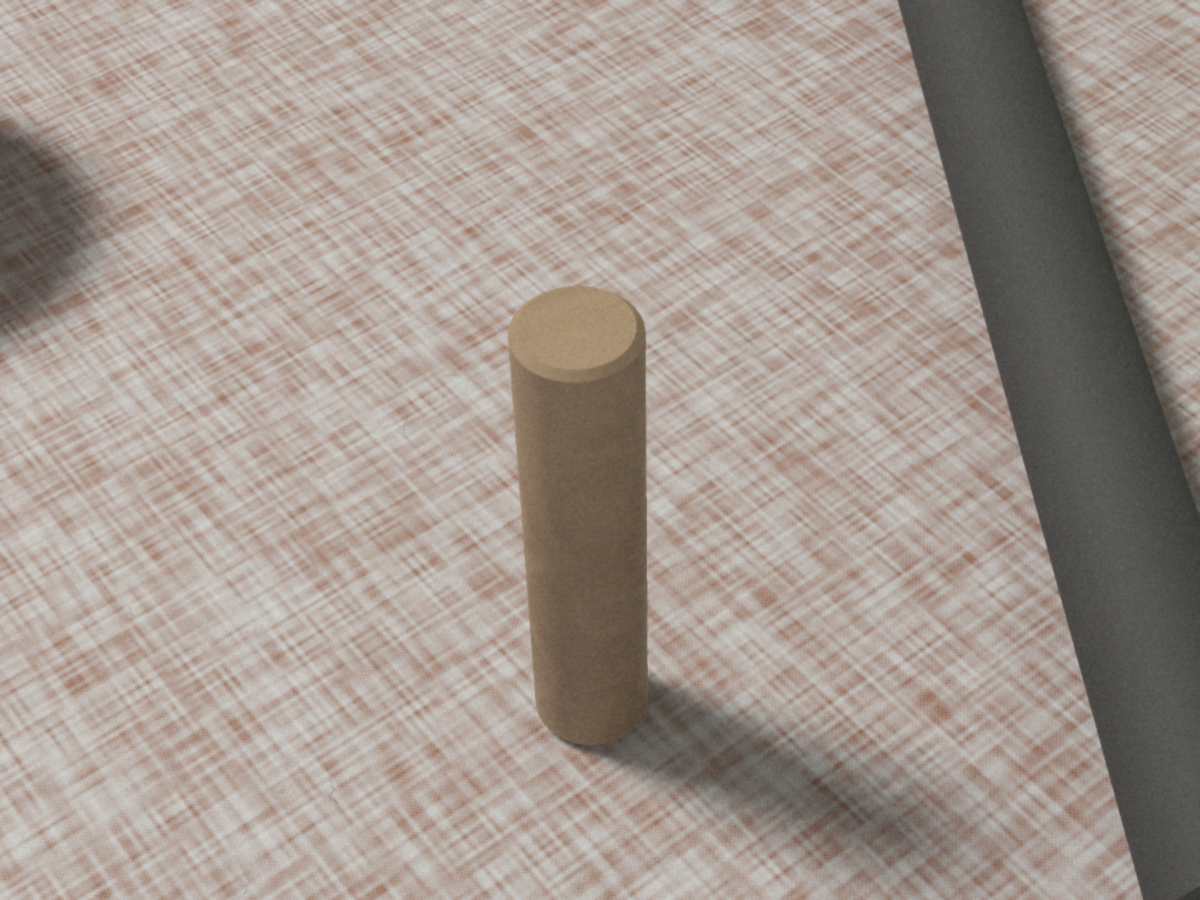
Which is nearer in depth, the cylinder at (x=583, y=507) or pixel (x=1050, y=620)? The cylinder at (x=583, y=507).
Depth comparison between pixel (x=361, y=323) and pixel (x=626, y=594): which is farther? Pixel (x=361, y=323).
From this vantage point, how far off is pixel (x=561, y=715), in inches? About 12.5 inches.
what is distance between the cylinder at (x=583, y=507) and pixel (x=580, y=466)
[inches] About 0.3 inches.
